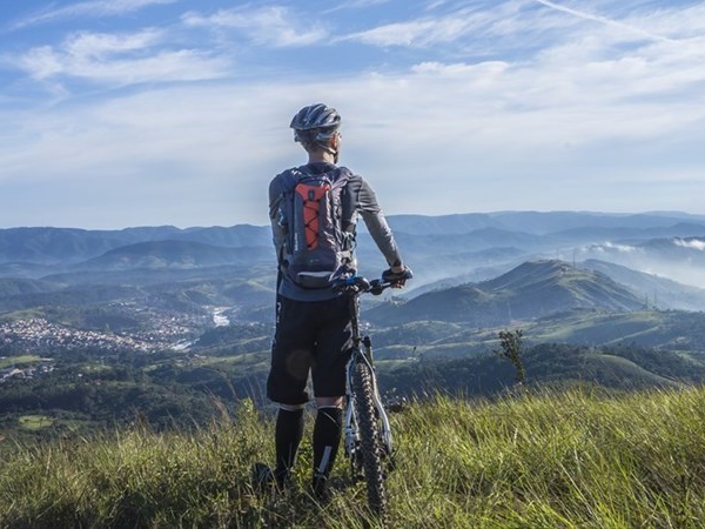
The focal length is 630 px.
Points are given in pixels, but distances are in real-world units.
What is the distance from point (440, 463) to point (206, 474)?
1.79 metres

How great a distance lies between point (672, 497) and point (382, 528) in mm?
1499

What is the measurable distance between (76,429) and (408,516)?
512 centimetres

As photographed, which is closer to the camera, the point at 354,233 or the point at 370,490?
the point at 370,490

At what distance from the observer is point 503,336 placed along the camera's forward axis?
23.7ft

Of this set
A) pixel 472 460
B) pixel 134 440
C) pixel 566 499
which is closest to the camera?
pixel 566 499

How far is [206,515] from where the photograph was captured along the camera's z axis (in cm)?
412

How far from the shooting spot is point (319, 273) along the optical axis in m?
4.39

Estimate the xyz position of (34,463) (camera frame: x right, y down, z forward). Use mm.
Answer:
(-2792, 1748, 5479)

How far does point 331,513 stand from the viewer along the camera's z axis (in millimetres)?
3881

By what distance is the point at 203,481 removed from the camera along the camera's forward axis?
15.3 feet

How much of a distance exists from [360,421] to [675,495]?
5.93 feet

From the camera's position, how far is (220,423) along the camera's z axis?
609 cm

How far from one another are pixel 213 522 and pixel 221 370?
13.4 ft

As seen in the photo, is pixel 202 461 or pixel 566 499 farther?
pixel 202 461

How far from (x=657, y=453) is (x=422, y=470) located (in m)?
1.48

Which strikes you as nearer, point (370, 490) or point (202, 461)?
point (370, 490)

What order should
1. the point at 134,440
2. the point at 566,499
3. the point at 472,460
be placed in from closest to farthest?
the point at 566,499
the point at 472,460
the point at 134,440

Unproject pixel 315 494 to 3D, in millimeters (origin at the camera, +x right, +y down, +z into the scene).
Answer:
(-248, 1526, 4209)

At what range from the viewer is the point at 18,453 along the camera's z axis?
243 inches

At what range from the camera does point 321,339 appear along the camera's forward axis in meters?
4.54

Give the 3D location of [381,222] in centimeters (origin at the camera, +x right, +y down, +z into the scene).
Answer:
(21, -31, 467)

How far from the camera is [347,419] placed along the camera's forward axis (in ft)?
14.3
